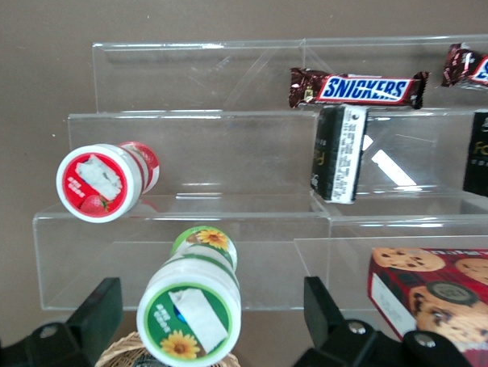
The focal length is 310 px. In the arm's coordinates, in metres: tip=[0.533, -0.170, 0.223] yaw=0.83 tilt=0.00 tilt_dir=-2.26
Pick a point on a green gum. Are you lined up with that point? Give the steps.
Green gum: pixel (192, 308)
Where the gripper would land: (215, 272)
Offset right in the picture ≈ -0.012 m
Offset up in the picture ≈ -0.015 m
Picture right, in the arm's axes = (cos(yaw), sin(yaw)) = (cos(0.83), sin(0.83)) = (0.675, 0.738)
Picture up, in the arm's axes = (-sin(yaw), cos(yaw)) = (-0.738, 0.675)
Move = offset right × picture right + offset up × picture up = -0.012 × (0.675, 0.738) + (-0.015) × (-0.738, 0.675) = (0.003, -0.019) m
Goal = tip + move = (0.533, -0.170) + (0.003, -0.019) = (0.536, -0.189) m
Distance to move = √(0.003² + (-0.019)²) = 0.019 m
Lined up (within 0.02 m)? 0.019 < 0.02, so yes
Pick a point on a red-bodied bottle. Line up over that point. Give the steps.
Red-bodied bottle: pixel (105, 181)
Where the gripper would land: (215, 272)
Offset right in the picture ≈ -0.077 m
Offset up in the picture ≈ 0.042 m
Picture right, in the arm's axes = (cos(yaw), sin(yaw)) = (cos(0.83), sin(0.83)) = (0.675, 0.738)
Picture up, in the arm's axes = (-sin(yaw), cos(yaw)) = (-0.738, 0.675)
Move = offset right × picture right + offset up × picture up = -0.077 × (0.675, 0.738) + 0.042 × (-0.738, 0.675) = (-0.083, -0.028) m
Goal = tip + move = (0.533, -0.170) + (-0.083, -0.028) = (0.450, -0.198) m
Distance to move = √((-0.083)² + (-0.028)²) = 0.088 m
Already lined up (within 0.02 m)? 0.088 ≥ 0.02, so no
